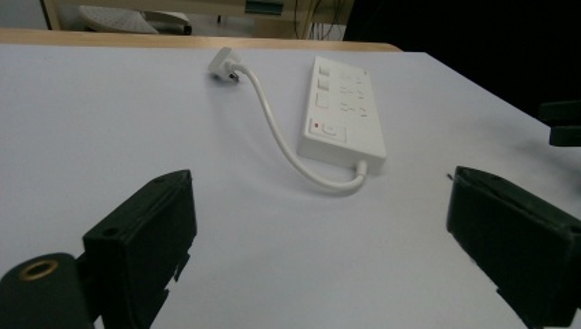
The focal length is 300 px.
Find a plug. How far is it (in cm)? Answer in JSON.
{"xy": [226, 58], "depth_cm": 34.5}
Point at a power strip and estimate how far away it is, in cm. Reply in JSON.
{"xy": [341, 135], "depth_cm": 29.8}
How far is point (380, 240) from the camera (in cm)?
24.1
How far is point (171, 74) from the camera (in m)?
0.355
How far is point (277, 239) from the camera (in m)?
0.218
